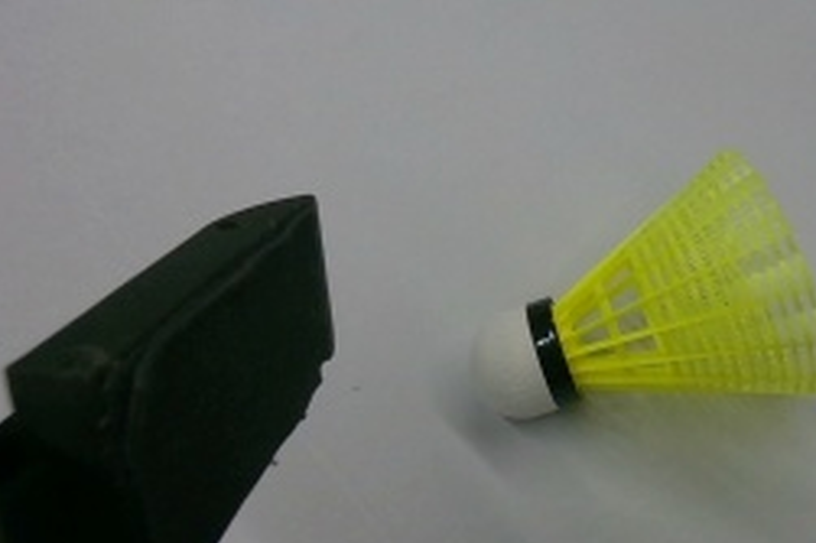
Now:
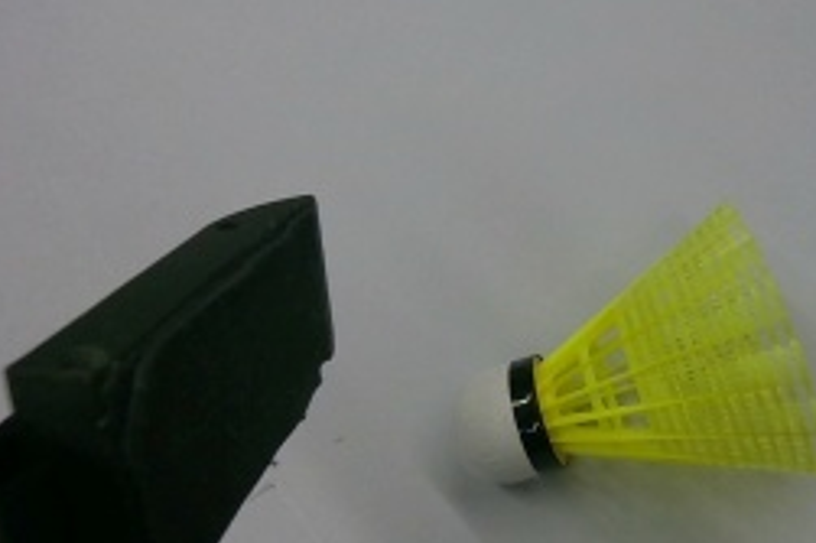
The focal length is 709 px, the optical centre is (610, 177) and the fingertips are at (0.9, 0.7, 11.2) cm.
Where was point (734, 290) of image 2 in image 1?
[741, 215]
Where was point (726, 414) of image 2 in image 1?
[736, 330]
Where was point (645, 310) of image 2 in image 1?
[657, 243]
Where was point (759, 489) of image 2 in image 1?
[760, 422]
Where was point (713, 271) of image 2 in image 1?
[720, 202]
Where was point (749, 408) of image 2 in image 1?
[758, 322]
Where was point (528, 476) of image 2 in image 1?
[544, 410]
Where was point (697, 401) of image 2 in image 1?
[708, 319]
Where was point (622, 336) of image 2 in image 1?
[636, 267]
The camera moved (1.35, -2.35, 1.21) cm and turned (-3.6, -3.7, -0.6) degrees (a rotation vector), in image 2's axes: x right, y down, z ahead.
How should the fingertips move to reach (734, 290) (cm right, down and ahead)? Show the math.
In image 1: (741, 215)
Lens distortion: small
Without the rotation = (741, 215) rotated by (3.6, 3.7, 0.6) degrees = (789, 172)
Parallax in y = 172 - 290 = -118 px
Pixels from centre = 172 - 177 = -5 px
Depth = (focal length * move down - pixels from centre * move ahead) / parallax = (709 * (-2.35) - (-5) * 1.21) / (-118) = (-1666.15 - (-6.05)) / (-118) = -1660.1 / (-118) = 14.1 cm
Right of the camera = (x - centre x) * depth / focal length = (734 - 610) * 14.1 / 709 = 2.5 cm
Down from the camera = (y - centre y) * depth / focal length = (290 - 177) * 14.1 / 709 = 2.2 cm
From the fingertips = (right, down, depth) - fingertips = (2.5, 2.2, 14.1) - (0.9, 0.7, 11.2) = (1.6, 1.5, 2.9) cm
Between the fingers? no
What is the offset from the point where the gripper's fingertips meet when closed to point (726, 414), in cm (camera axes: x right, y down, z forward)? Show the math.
In image 1: (736, 330)
Lens distortion: small
Without the rotation = (736, 330) rotated by (3.6, 3.7, 0.6) degrees = (781, 287)
Parallax in y = 287 - 414 = -127 px
Pixels from centre = 287 - 177 = 110 px
Depth = (focal length * move down - pixels from centre * move ahead) / parallax = (709 * (-2.35) - 110 * 1.21) / (-127) = (-1666.15 - 133.1) / (-127) = -1799.25 / (-127) = 14.2 cm
Right of the camera = (x - centre x) * depth / focal length = (726 - 610) * 14.2 / 709 = 2.3 cm
Down from the camera = (y - centre y) * depth / focal length = (414 - 177) * 14.2 / 709 = 4.7 cm
From the fingertips = (right, down, depth) - fingertips = (2.3, 4.7, 14.2) - (0.9, 0.7, 11.2) = (1.4, 4.0, 3.0) cm
Between the fingers? no
